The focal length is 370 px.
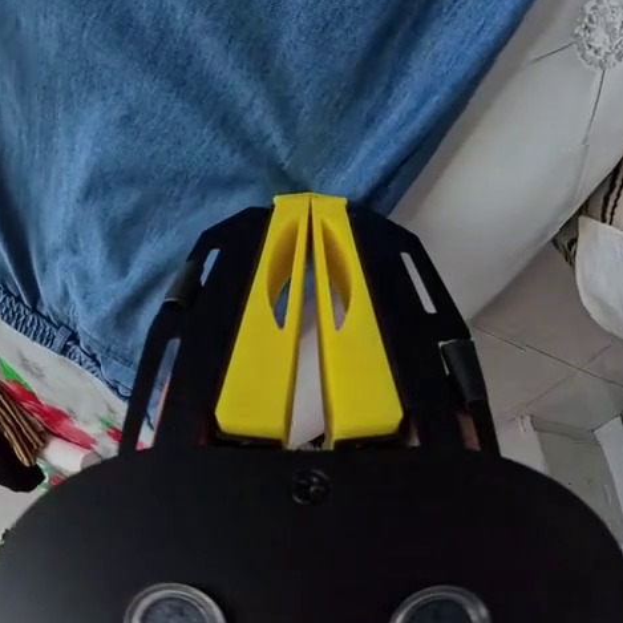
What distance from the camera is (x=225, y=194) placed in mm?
164

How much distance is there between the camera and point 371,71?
0.397 ft

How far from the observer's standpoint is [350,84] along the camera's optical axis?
12.4 centimetres

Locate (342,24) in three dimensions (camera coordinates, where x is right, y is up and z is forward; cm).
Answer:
(1.1, 10.1, 10.6)

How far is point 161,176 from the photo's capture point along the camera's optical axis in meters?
0.160

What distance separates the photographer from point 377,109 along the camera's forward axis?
133mm

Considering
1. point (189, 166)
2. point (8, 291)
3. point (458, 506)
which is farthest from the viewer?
point (8, 291)

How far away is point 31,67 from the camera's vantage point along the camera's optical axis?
4.94 inches

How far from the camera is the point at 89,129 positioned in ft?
0.484

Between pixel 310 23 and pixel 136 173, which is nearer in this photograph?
pixel 310 23

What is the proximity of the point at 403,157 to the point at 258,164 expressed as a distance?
0.063 m

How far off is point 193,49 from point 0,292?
0.267m

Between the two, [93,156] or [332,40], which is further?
[93,156]

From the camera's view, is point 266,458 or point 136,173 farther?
point 136,173

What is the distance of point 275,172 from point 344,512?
0.136 meters

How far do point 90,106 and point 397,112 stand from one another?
14.3cm

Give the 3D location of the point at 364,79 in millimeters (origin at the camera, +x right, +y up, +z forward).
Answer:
(21, 88, 123)

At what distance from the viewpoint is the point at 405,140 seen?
0.439 feet

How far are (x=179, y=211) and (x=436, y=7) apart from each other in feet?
0.485

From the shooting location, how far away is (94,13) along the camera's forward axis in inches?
4.18

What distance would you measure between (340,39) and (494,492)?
141 mm

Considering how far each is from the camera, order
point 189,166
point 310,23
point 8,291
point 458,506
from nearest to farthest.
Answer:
point 458,506 < point 310,23 < point 189,166 < point 8,291

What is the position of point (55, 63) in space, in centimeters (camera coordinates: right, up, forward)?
(-12.6, 10.7, 12.4)
